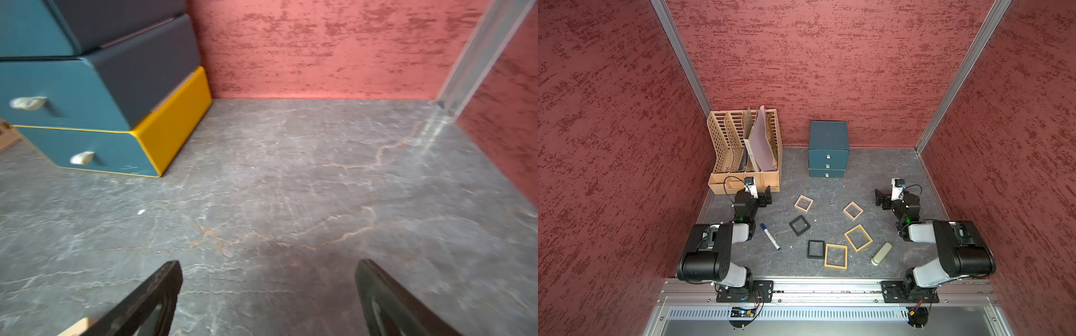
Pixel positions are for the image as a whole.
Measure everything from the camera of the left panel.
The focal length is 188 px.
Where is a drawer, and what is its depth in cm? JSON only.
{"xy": [73, 96], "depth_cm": 19.3}
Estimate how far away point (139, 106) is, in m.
0.220
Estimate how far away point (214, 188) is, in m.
0.253
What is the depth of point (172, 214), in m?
0.229
